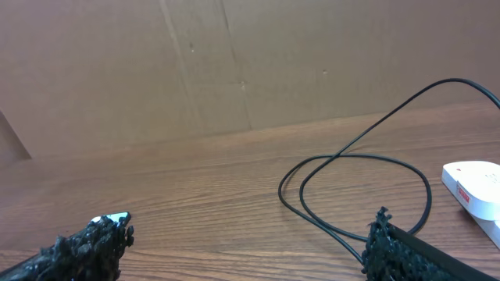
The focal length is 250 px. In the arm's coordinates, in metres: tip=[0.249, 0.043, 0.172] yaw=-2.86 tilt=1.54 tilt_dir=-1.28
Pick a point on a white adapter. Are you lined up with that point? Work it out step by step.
White adapter: at (478, 200)
Going straight down, the gripper lands: below the image
Error right in the image ~ 0.199 m
Error up in the image ~ 0.128 m
Image right, in the arm's axes = (cos(yaw), sin(yaw)) = (cos(-2.86), sin(-2.86)) = (-0.961, -0.278)
Image up, in the arm's axes = (-sin(yaw), cos(yaw)) = (0.278, -0.961)
Move = error right * image right + error up * image up = 0.199 * (-0.961, -0.278) + 0.128 * (0.278, -0.961) = (-0.156, -0.178) m
Target = tip + move = (0.249, 0.043) + (-0.156, -0.178) = (0.093, -0.135) m
Length of the move = sqrt((-0.156)**2 + (-0.178)**2) = 0.237 m
Lined up (within 0.02 m)? 0.237 >= 0.02, so no
